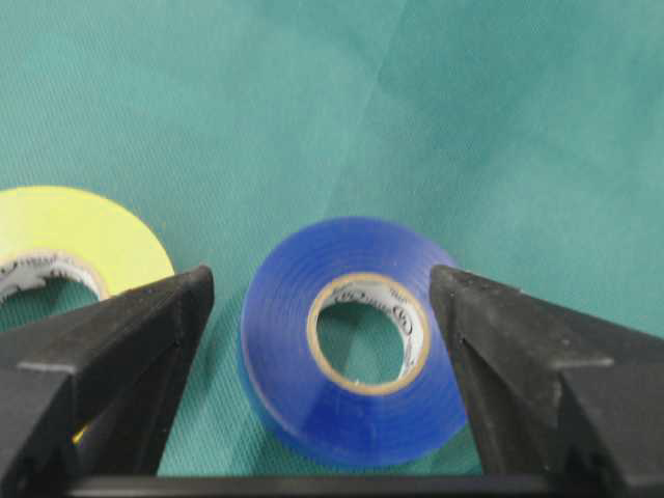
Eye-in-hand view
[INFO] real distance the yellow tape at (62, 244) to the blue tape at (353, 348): 9.2 centimetres
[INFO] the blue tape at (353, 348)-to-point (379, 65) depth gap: 4.7 centimetres
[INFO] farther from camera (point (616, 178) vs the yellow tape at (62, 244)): point (616, 178)
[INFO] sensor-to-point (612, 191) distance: 26.0 centimetres
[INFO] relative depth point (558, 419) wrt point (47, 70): -14.3 centimetres
